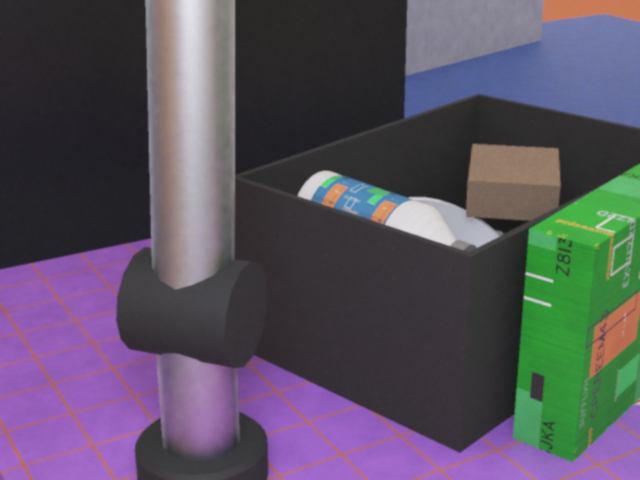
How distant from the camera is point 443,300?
0.807 m

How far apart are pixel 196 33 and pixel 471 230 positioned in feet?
1.468

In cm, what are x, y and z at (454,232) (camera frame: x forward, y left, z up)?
(103.8, -13.1, 0.7)

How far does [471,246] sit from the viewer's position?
0.846 metres

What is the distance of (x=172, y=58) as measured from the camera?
0.675 metres

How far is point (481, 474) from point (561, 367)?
103mm

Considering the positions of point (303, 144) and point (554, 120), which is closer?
point (554, 120)

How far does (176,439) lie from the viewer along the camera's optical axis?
77.2 cm

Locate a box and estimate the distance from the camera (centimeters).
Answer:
(512,182), 99.8 centimeters

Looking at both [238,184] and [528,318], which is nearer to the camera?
[528,318]

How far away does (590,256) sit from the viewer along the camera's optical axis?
2.501 feet

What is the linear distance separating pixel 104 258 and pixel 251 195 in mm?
334

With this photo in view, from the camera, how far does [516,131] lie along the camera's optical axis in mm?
1167

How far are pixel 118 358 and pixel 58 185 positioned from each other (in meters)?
0.515

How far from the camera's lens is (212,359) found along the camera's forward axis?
0.731 meters

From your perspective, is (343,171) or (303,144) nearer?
(343,171)

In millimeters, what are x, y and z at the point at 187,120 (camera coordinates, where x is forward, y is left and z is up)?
(686, 86, 77)

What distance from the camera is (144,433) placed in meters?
0.807
